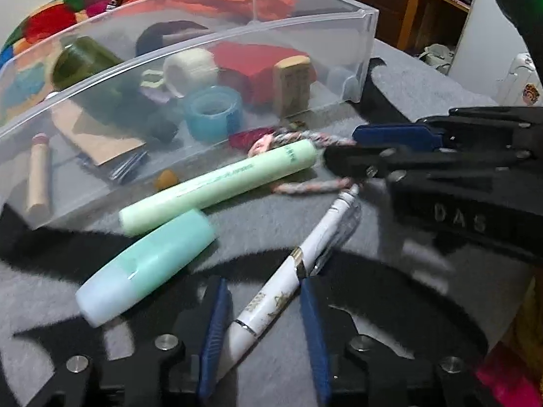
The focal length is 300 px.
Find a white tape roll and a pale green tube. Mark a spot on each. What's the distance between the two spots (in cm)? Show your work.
White tape roll: at (190, 71), depth ≈ 13.4 cm
Pale green tube: at (209, 188), depth ≈ 14.3 cm
Offset across the image ≈ 5.9 cm
Depth offset = 14.3 − 13.4 = 0.9 cm
Total distance = √(offset across the image² + depth offset²) = √(5.9² + 0.9²) = 6.0 cm
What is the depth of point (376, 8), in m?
1.82
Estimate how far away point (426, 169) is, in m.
0.10
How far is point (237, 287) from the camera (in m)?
0.13
